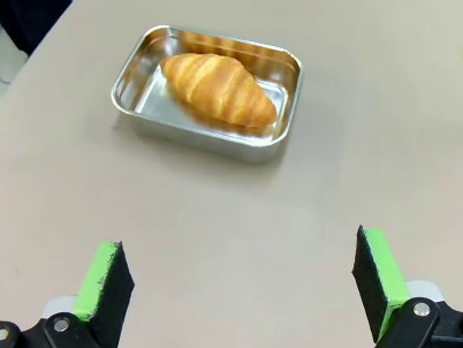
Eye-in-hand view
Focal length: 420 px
[request] Can you tell me if the croissant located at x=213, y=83 is narrow enough for a gripper that opens to 0.038m? (Y/N)
[reply] N.
[request] right or left: where does the croissant have to go to get to the container located at x=142, y=95?
[reply] Left.
